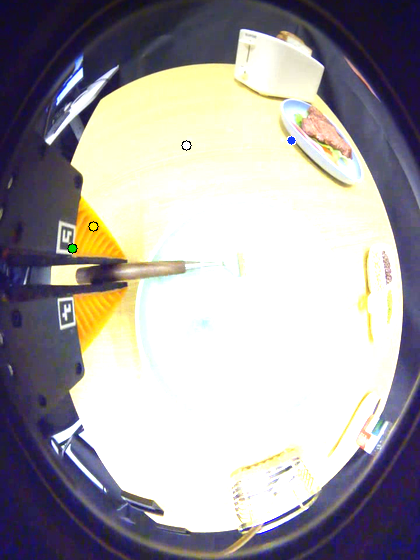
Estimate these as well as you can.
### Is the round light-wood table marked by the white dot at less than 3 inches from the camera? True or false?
false

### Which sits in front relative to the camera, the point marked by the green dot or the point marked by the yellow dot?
point marked by the green dot

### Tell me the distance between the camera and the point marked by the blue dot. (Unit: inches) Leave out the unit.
8.1

